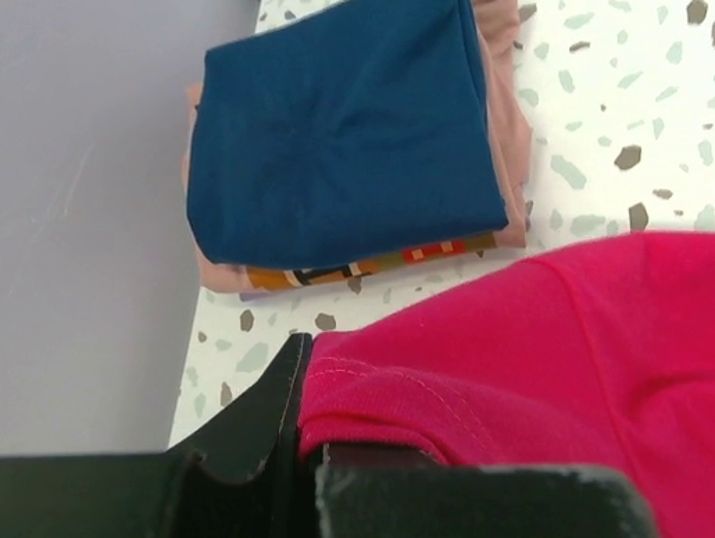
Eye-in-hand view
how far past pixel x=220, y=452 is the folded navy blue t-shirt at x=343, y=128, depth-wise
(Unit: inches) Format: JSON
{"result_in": 11.2}
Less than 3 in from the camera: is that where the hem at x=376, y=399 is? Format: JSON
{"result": false}
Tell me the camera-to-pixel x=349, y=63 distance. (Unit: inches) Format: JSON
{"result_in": 14.1}
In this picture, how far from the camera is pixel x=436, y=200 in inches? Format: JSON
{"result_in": 12.9}
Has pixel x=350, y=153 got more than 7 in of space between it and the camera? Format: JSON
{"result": true}
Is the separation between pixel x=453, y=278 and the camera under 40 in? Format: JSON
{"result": true}
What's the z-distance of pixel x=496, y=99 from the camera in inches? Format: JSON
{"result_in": 14.6}
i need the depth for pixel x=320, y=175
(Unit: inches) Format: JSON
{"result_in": 14.0}
